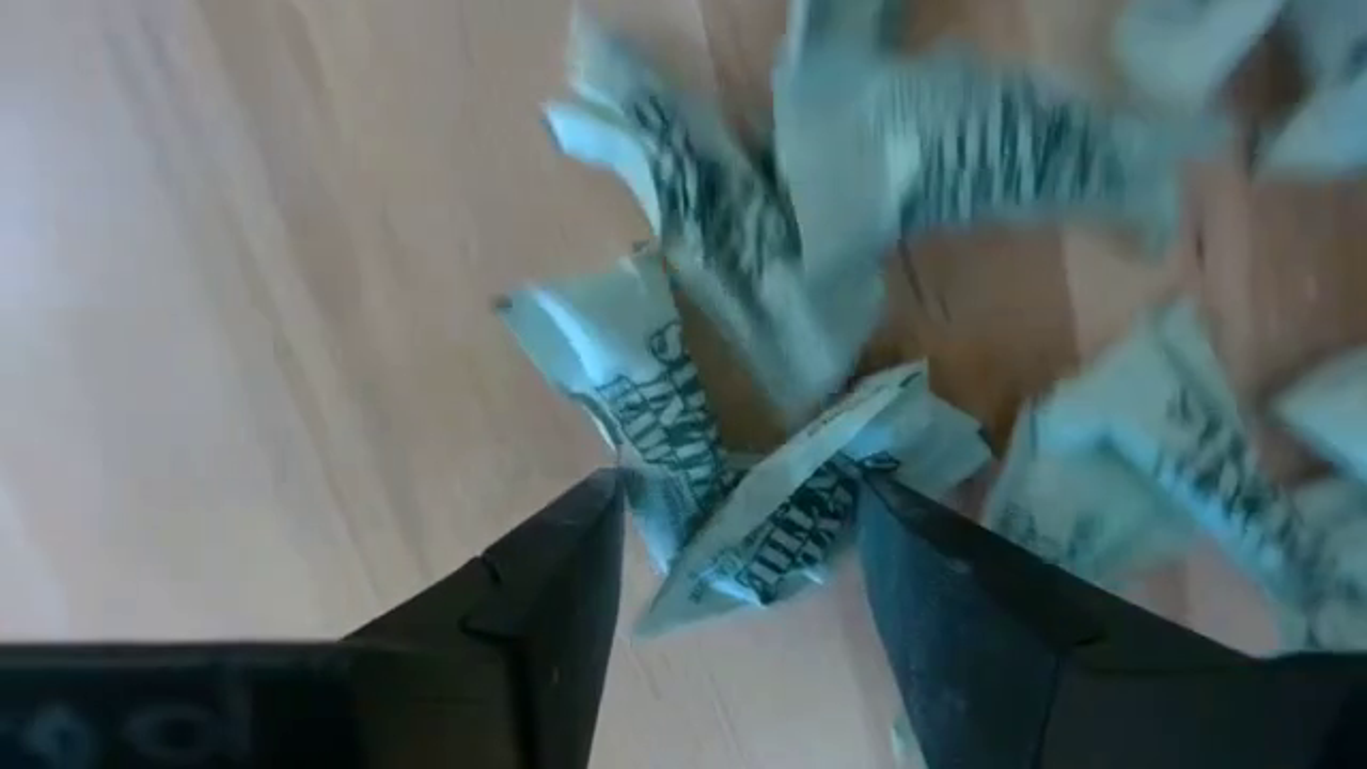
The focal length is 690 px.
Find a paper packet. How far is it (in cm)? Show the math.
Pixel: (594, 327)
Endpoints: (575, 277), (714, 502)
Span in pixels = √((714 - 575)² + (502 - 277)²) = 264 px
Actual span ≈ 3.6 cm
Depth = focal length × actual span / span in pixels = 690 × 3.6 / 264 = 9.4 cm
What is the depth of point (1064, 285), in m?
0.10
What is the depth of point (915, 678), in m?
0.09
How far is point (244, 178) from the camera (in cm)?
10.1
